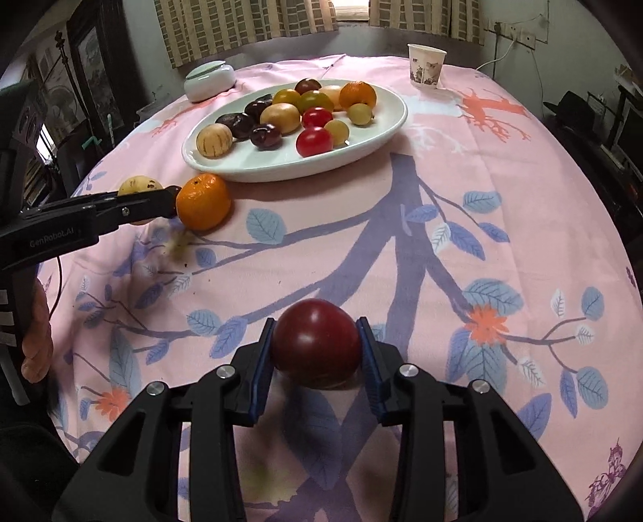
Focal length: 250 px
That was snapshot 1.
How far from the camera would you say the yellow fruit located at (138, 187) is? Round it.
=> Approximately 0.13 m
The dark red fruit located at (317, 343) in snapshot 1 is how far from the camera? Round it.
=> Approximately 0.09 m
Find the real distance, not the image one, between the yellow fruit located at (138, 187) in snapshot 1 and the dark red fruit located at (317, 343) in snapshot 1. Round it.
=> Approximately 0.15 m
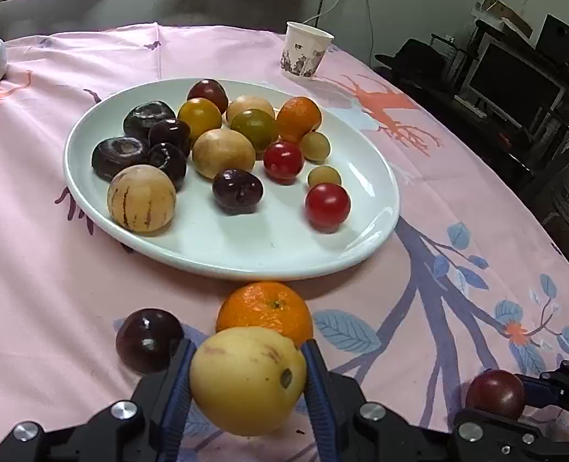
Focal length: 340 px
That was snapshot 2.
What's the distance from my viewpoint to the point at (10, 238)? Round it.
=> Approximately 0.17 m
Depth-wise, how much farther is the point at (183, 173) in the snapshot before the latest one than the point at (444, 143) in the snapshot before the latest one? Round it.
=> Approximately 0.03 m
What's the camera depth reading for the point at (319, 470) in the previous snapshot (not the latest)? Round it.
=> Approximately 0.09 m
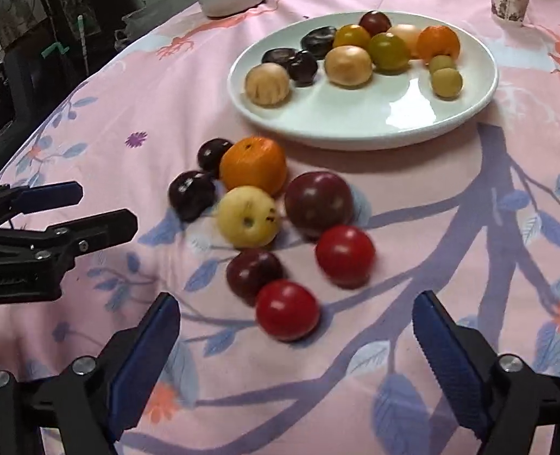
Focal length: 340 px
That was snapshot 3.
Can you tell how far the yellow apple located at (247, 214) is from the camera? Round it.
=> Approximately 0.19 m
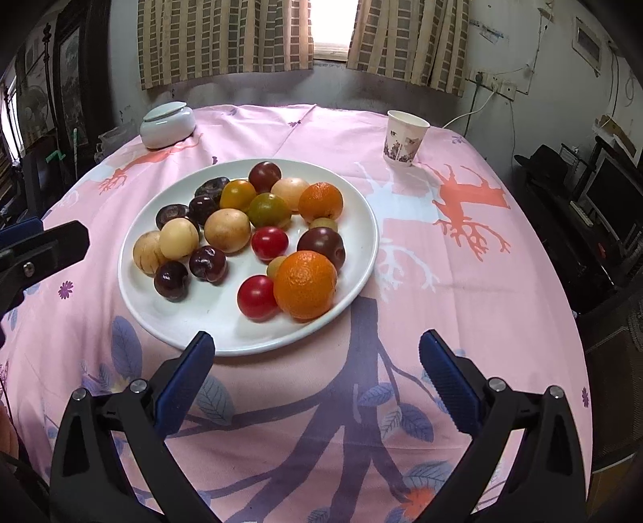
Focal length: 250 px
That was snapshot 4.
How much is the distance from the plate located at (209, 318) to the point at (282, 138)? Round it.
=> Approximately 0.38 m
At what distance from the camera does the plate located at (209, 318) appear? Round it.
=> Approximately 0.18 m
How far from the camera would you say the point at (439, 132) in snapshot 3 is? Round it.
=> Approximately 0.20 m
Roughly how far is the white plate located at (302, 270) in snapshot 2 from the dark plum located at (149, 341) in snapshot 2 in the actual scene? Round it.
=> Approximately 0.08 m
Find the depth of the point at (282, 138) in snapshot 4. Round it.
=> Approximately 0.43 m
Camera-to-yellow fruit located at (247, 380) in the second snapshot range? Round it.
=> Approximately 0.09 m
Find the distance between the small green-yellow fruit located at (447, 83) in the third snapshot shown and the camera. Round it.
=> Approximately 0.23 m
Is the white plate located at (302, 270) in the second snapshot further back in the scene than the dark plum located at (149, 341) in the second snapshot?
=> Yes
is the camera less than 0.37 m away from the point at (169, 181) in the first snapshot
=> Yes
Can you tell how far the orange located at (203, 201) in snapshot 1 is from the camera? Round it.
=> Approximately 0.17 m
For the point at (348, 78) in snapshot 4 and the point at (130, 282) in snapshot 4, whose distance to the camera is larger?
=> The point at (348, 78) in snapshot 4
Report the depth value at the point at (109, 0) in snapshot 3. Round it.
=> Approximately 1.26 m
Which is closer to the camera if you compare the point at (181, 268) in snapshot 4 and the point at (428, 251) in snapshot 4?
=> The point at (181, 268) in snapshot 4
